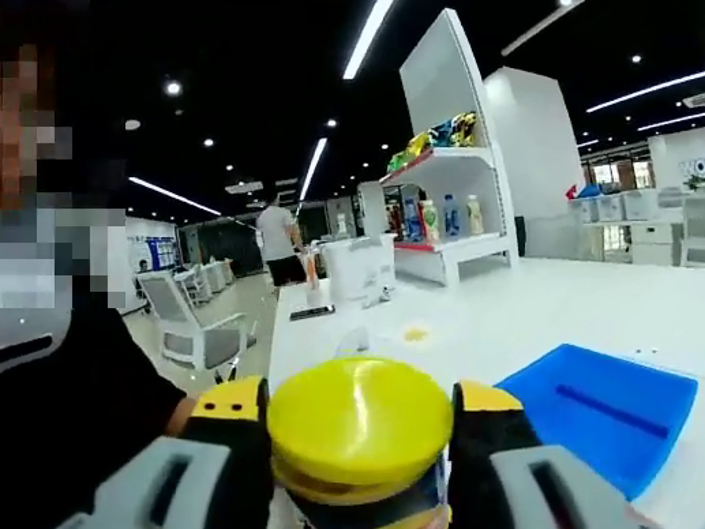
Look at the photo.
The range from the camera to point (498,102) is 245.1 cm.
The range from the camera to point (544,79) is 239.4 cm.
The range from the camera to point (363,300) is 111.7 cm.
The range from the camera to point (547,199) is 238.6 cm.
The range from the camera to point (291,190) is 611.1 cm.
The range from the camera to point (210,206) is 642.4 cm.
